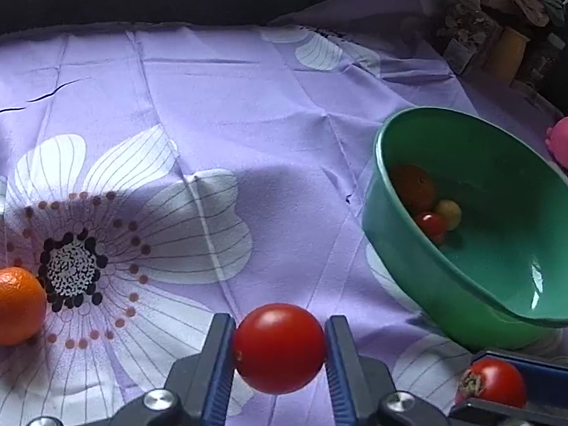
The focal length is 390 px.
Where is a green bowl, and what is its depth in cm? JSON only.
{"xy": [526, 303], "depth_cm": 27.5}
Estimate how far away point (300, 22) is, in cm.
54.9
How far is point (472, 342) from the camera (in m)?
0.215
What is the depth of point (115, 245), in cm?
23.0
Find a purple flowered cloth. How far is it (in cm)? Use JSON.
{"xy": [169, 99], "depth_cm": 34.7}
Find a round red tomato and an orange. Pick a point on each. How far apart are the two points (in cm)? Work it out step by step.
Round red tomato: at (279, 348), depth ≈ 10.4 cm
Orange: at (7, 306), depth ≈ 16.1 cm
Gap across the image ≈ 14.1 cm
Depth gap = 16.1 - 10.4 = 5.7 cm
Total distance = sqrt(gap across the image^2 + depth gap^2) = sqrt(14.1^2 + 5.7^2) = 15.2 cm
